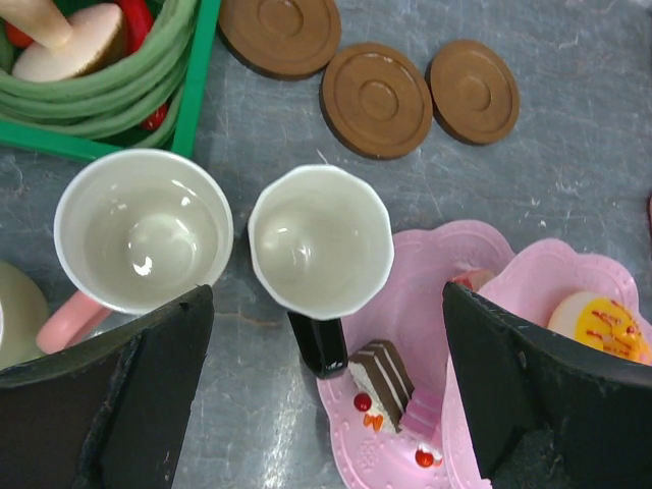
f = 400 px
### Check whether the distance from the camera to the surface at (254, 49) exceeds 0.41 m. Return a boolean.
False

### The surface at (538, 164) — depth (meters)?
Depth: 0.431 m.

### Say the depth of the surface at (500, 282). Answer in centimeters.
23.6 cm or so.

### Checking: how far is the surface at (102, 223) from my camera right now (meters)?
The surface at (102, 223) sits about 0.234 m away.

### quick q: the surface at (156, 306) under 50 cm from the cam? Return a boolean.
True

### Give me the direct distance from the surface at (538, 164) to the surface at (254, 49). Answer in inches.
Straight line: 12.4 in.

